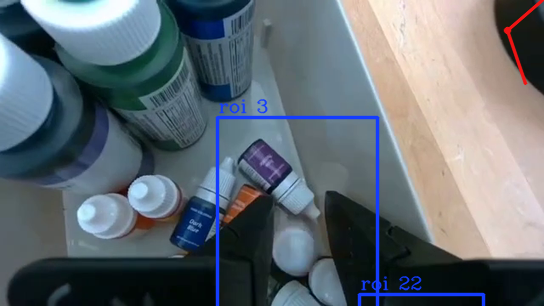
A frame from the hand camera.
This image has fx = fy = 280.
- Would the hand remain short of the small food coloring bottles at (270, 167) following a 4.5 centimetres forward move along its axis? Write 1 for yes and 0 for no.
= 0
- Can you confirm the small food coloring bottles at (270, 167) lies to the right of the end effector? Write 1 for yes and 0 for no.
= 0
